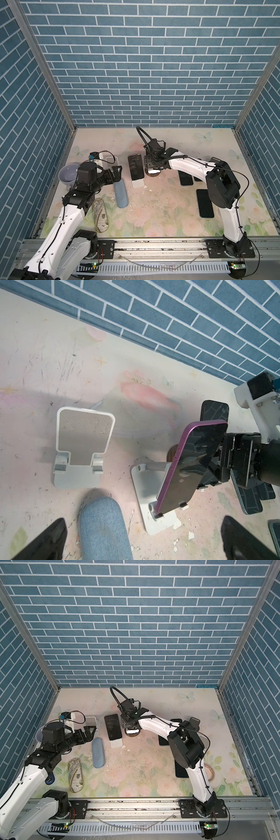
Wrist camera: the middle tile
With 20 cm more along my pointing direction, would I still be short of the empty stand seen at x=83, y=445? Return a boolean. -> false
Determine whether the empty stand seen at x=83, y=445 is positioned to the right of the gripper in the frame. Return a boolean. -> false
